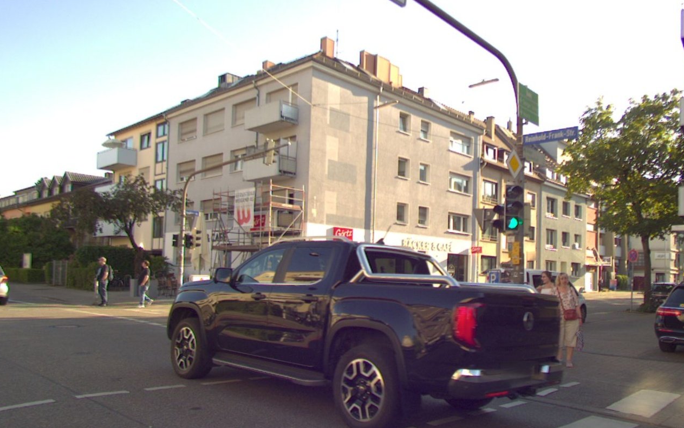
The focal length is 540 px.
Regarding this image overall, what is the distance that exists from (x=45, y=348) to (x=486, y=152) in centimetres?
3727

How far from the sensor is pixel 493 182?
1662 inches

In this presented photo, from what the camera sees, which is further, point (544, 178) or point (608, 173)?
point (544, 178)

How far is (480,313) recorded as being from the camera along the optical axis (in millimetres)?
4061

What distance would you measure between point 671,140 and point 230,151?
2481 centimetres

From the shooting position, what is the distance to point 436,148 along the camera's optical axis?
36754 mm

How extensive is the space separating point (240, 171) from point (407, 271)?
1170 inches

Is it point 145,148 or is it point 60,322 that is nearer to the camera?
point 60,322

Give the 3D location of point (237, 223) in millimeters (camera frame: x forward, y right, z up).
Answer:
(28798, -5379, -517)

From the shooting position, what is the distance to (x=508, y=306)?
12.7ft

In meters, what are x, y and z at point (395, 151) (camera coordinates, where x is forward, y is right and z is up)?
(33.76, 3.38, 3.72)

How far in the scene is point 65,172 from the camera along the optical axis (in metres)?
57.8

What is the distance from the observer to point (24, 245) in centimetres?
4311

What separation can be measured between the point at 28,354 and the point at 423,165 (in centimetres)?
2988

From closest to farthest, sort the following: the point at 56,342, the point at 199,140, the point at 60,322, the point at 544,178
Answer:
the point at 56,342
the point at 60,322
the point at 199,140
the point at 544,178

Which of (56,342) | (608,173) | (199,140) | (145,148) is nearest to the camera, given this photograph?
(56,342)

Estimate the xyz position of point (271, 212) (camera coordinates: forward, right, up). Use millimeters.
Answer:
(28613, -3609, 62)

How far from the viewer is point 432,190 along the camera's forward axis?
1426 inches

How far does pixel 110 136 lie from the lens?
48.0 metres

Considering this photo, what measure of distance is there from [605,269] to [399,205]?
44.4m

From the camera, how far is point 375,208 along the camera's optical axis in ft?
106

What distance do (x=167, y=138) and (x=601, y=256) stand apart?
53.2 m

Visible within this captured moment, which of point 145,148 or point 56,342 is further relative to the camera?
point 145,148
